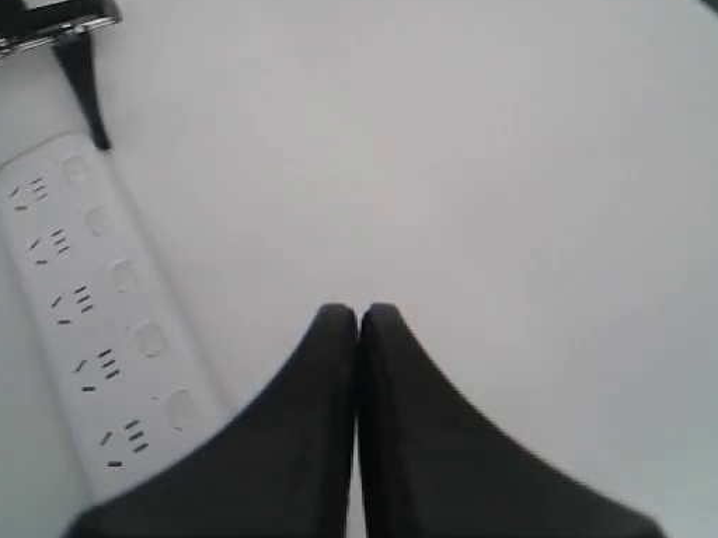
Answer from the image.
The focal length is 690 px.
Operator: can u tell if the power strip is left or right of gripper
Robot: That's left.
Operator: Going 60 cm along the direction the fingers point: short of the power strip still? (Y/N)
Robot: N
